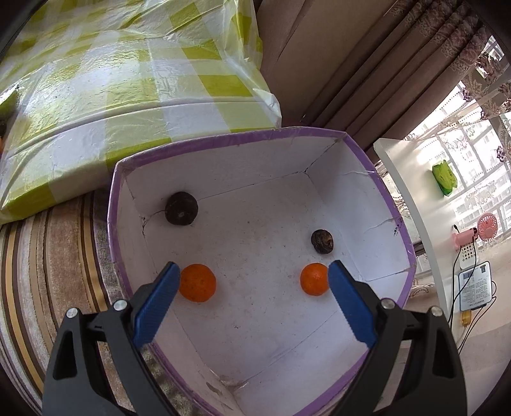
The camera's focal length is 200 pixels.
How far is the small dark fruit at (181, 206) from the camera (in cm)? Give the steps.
Physical span ~ 3.9 cm
Edge pixels: (180, 225), (182, 191)
Apparent span = sqrt((182 - 180)**2 + (225 - 191)**2) = 34 px
Depth = focal length * physical span / apparent span = 200 * 3.9 / 34 = 22.9 cm
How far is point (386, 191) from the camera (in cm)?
24.9
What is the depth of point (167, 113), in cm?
15.4
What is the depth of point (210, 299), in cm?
20.8
